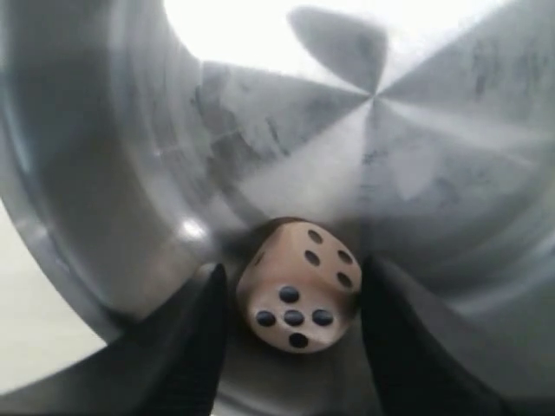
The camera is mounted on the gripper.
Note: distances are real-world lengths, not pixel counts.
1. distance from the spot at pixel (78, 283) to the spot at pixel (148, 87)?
6.0 centimetres
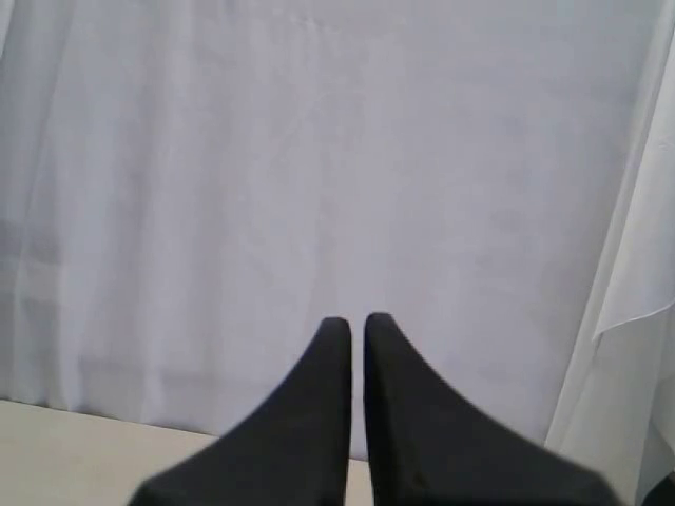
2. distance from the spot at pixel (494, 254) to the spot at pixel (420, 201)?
15.9 centimetres
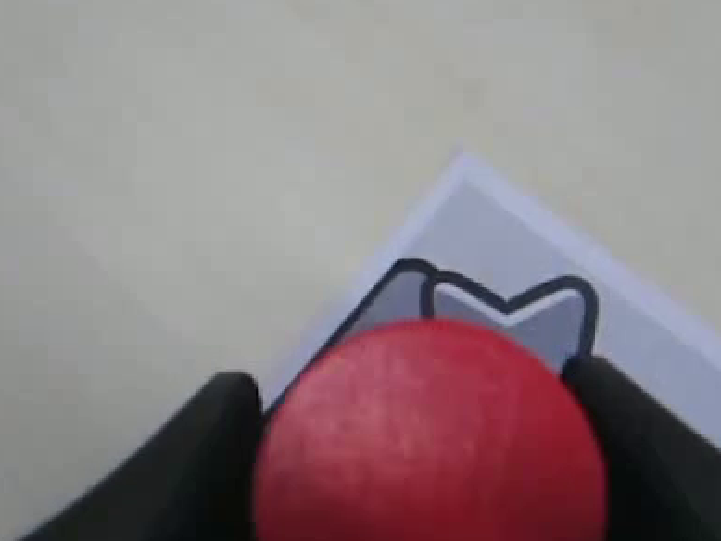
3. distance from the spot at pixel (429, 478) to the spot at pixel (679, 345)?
7.5 centimetres
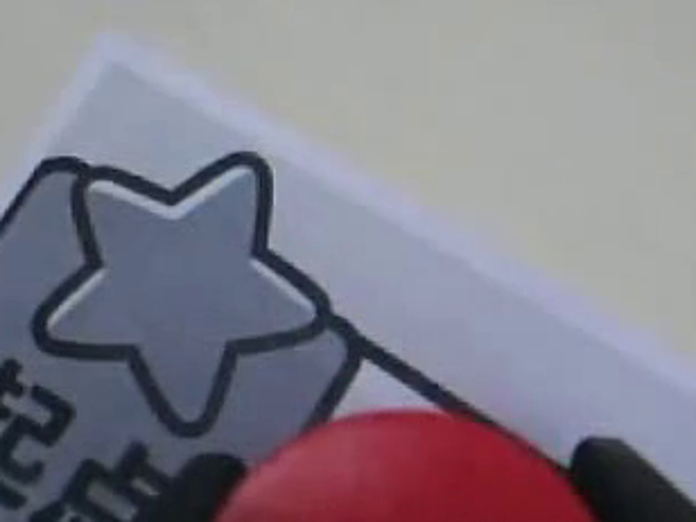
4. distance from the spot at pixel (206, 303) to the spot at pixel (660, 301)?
6.0 centimetres
